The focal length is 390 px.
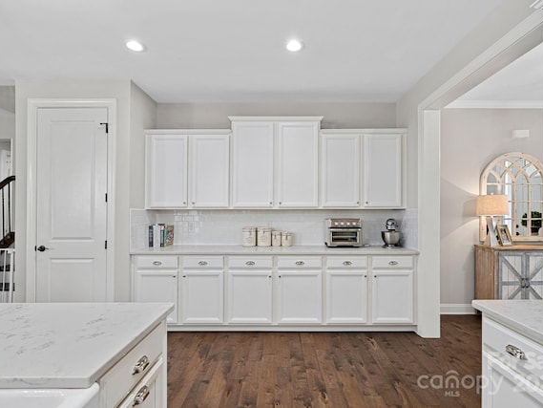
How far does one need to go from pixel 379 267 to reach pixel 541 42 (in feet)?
8.33

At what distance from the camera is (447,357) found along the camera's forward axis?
345 cm

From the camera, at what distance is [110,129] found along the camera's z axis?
13.1 feet

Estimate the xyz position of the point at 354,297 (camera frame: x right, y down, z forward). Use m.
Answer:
(0.90, 1.01, 4.14)

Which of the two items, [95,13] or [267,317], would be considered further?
[267,317]

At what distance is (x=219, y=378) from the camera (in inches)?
121

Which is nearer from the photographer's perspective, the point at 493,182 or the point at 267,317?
the point at 267,317

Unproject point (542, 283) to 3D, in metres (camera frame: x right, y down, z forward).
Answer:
(3.19, 0.93, 4.46)

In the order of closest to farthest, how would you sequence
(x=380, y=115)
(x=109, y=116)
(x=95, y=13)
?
(x=95, y=13) → (x=109, y=116) → (x=380, y=115)

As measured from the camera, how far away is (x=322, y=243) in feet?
15.8

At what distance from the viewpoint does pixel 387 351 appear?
364cm

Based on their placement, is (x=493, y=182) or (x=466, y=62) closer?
(x=466, y=62)

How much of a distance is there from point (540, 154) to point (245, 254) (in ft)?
13.2

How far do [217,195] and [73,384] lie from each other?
139 inches

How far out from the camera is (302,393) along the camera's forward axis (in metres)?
2.81

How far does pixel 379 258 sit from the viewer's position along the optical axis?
163 inches

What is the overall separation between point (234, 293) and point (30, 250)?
212cm

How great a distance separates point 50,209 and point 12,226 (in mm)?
2682

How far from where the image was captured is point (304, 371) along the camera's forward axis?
10.5 feet

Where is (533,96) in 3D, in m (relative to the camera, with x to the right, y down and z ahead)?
(3.21, -1.32, 4.64)

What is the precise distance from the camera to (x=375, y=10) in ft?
8.64

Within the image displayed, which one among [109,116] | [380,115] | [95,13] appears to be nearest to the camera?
[95,13]

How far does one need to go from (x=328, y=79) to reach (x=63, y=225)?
311 centimetres
